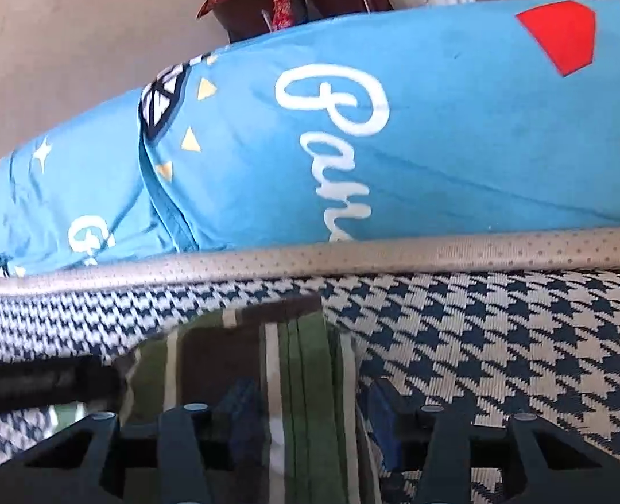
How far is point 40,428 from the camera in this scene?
0.227 m

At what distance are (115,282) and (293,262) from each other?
0.623 ft

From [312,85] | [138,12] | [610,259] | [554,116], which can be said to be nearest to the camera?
[610,259]

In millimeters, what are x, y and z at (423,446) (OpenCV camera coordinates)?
(25, 43, 86)

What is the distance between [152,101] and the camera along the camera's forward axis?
1.177 feet

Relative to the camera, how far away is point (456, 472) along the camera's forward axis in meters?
0.064

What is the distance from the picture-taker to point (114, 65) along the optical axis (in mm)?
1379

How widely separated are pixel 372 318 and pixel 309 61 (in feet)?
0.632

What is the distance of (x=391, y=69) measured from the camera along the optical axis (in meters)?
0.277

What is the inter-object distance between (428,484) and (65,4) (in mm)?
1728

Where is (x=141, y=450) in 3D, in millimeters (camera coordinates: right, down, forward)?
(-36, 41, 79)

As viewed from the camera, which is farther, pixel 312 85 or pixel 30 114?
pixel 30 114

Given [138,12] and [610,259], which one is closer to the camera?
[610,259]

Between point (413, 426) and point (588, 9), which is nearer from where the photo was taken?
point (413, 426)

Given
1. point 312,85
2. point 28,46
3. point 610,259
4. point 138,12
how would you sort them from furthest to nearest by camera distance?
point 138,12
point 28,46
point 312,85
point 610,259

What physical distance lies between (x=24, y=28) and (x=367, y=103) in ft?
4.773

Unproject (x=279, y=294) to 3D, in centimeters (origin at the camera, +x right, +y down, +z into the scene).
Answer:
(-2.1, 2.9, 28.7)

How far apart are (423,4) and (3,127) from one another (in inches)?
63.10

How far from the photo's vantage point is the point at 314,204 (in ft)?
1.051

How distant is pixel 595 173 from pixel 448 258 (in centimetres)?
12.2

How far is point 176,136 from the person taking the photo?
35.3cm

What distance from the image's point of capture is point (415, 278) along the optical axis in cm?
26.5

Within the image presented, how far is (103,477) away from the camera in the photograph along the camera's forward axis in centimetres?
6.1
